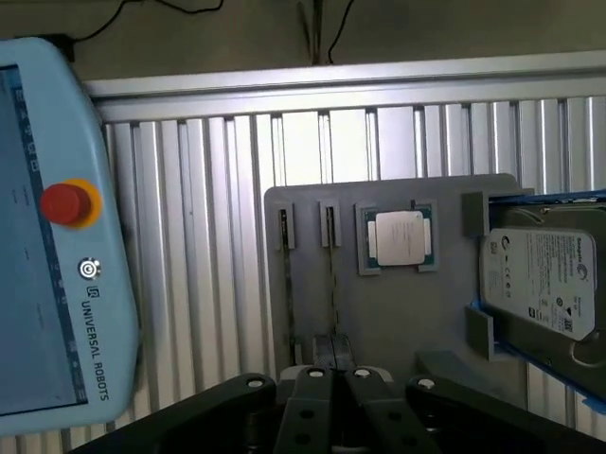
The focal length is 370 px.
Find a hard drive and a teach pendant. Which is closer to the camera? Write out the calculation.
Hard drive: at (544, 285), depth ≈ 22.1 cm
Teach pendant: at (47, 237), depth ≈ 28.2 cm
Comparison: 22.1 < 28.2
Closer: hard drive
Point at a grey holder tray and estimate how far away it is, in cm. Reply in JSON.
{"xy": [398, 323], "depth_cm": 30.8}
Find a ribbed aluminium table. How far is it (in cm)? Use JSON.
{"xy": [209, 209], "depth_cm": 32.1}
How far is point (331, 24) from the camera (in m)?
1.14
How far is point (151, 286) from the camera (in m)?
0.32
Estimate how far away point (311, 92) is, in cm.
31.8
